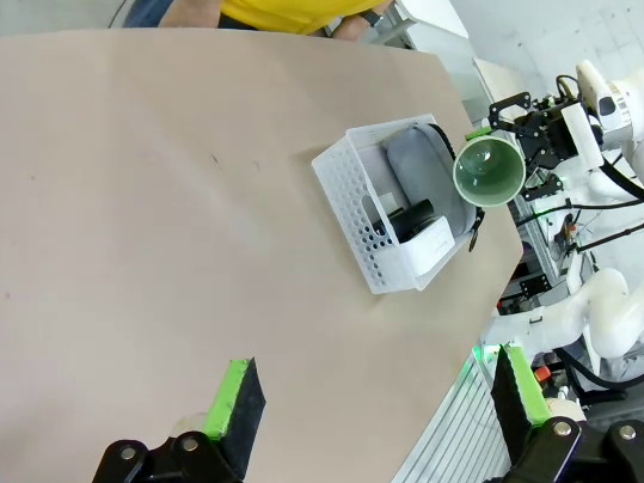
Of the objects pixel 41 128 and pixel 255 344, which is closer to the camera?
pixel 41 128

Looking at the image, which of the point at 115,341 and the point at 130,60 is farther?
the point at 130,60

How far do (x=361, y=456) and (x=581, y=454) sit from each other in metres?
0.42

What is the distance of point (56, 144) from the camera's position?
314 millimetres

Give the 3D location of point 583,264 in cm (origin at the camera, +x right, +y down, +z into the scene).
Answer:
(155.2, 13.6, 223.9)

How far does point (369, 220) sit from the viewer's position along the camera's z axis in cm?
54.7

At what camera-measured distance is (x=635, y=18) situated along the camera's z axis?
2174 mm

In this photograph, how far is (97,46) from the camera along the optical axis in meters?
0.36

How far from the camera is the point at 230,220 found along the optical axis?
1.418ft

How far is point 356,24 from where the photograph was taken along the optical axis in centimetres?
75.7

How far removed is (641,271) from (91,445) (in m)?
3.74

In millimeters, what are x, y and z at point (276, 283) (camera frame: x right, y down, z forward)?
(-48, 44, 451)

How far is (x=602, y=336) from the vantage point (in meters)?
0.81

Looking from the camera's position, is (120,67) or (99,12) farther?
(99,12)

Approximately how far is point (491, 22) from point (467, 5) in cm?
22.8

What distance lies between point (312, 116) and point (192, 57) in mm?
194

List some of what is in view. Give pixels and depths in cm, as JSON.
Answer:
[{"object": "basket", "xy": [356, 206], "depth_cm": 52.8}]

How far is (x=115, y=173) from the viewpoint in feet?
1.15
